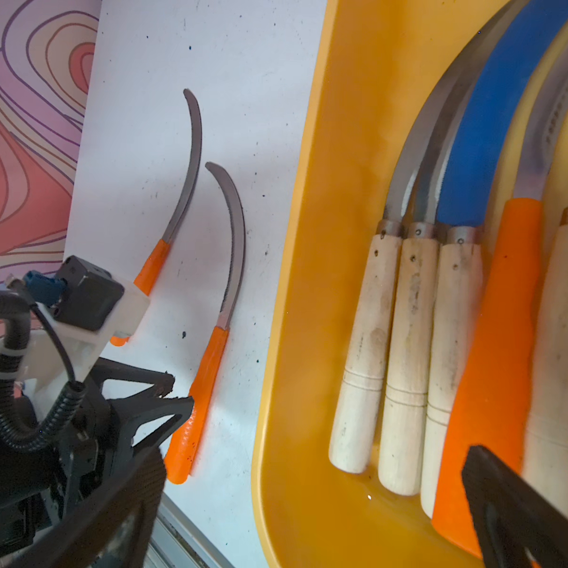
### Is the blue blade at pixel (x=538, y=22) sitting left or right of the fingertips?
Right, that's it.

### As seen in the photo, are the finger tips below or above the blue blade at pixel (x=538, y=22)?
The finger tips appear below the blue blade at pixel (x=538, y=22) in the photo.

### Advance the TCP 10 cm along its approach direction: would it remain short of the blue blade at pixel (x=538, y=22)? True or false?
true

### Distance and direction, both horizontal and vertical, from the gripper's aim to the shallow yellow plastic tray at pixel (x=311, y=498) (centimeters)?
Adjust 0.5 cm to the left and 9.3 cm down.

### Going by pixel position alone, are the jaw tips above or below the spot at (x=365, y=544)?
In the photo, the jaw tips are above the spot at (x=365, y=544).

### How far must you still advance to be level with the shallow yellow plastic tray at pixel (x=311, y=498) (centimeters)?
4.7 cm or so.

